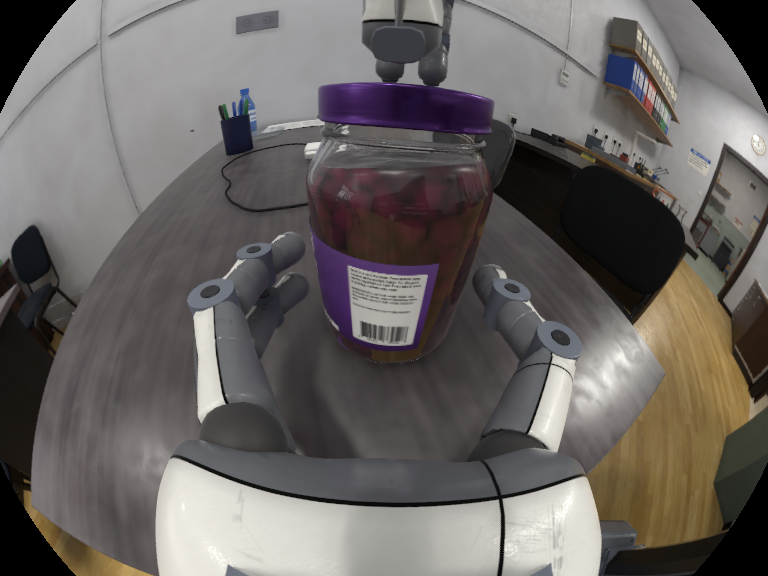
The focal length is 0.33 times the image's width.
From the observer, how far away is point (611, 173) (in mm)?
550

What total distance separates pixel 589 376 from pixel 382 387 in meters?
0.151

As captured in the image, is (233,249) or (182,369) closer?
(182,369)

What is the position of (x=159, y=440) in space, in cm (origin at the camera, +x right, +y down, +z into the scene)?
(-13.5, 9.2, 9.0)

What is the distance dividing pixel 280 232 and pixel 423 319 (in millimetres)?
193

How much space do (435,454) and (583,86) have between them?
2.597 metres

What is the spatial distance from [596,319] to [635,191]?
792 mm

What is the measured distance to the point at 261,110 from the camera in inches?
32.60

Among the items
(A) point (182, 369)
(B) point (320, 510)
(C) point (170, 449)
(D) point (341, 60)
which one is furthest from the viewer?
(D) point (341, 60)

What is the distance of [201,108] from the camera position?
693mm

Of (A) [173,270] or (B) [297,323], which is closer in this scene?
(B) [297,323]

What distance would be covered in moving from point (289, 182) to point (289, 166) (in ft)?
0.301

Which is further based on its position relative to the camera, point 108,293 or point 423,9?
point 108,293

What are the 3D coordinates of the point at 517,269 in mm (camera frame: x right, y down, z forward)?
(126, -17, 217)

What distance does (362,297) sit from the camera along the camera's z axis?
0.105 m

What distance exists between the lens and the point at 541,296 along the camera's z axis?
0.192 metres

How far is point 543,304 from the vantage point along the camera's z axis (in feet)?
0.609

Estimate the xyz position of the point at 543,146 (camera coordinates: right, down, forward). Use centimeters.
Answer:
(81.1, -72.0, 97.5)

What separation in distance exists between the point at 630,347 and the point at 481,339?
0.162 meters

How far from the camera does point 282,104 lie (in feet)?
2.782

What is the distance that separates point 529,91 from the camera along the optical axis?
44.52 inches

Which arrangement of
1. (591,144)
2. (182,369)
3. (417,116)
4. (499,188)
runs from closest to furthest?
(417,116)
(182,369)
(499,188)
(591,144)

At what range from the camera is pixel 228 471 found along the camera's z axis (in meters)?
0.025
